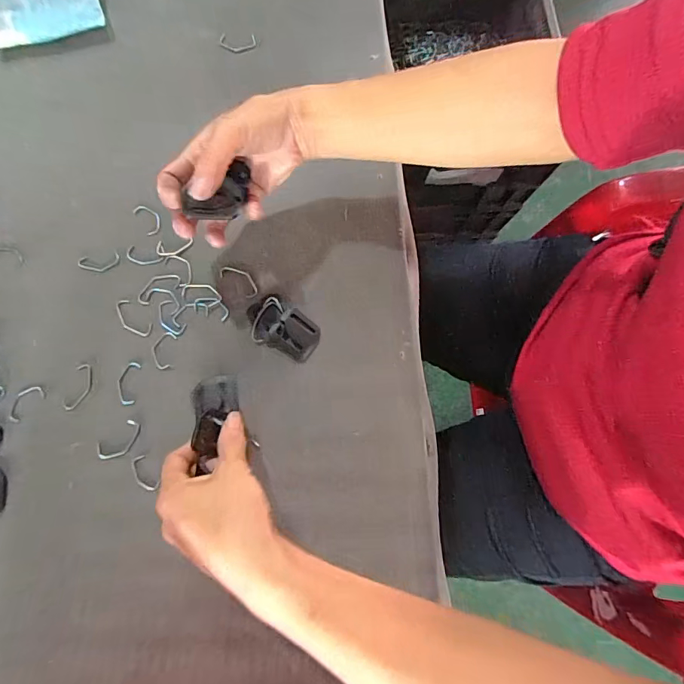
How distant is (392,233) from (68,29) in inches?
16.29

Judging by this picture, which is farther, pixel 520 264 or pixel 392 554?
pixel 520 264

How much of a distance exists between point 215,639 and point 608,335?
37.2cm

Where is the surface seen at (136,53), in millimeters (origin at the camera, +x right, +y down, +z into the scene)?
(-221, -312, 431)

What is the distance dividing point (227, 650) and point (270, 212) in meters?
0.354

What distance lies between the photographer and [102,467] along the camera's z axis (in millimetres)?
351

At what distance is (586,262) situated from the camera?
1.262 ft

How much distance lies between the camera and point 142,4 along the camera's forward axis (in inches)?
18.95

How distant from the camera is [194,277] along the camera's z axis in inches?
15.10

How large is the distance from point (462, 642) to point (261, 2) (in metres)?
0.635

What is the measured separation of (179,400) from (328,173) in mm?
252

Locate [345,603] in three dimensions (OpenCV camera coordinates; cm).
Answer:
(0.2, 13.8, 23.8)

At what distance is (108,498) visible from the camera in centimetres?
34.8

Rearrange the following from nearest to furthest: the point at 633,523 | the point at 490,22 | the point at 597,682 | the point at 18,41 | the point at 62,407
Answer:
the point at 597,682, the point at 633,523, the point at 62,407, the point at 18,41, the point at 490,22

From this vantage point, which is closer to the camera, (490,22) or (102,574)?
(102,574)

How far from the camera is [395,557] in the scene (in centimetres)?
34.1

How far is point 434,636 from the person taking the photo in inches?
9.19

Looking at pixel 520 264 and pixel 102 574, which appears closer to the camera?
pixel 102 574

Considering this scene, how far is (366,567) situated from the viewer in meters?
0.338

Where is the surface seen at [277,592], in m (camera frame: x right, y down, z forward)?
(-0.034, 0.132, 0.238)

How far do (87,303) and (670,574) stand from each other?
51.1 centimetres

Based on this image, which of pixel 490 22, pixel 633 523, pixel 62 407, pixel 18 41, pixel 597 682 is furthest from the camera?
pixel 490 22

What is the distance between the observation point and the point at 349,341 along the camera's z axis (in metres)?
0.385
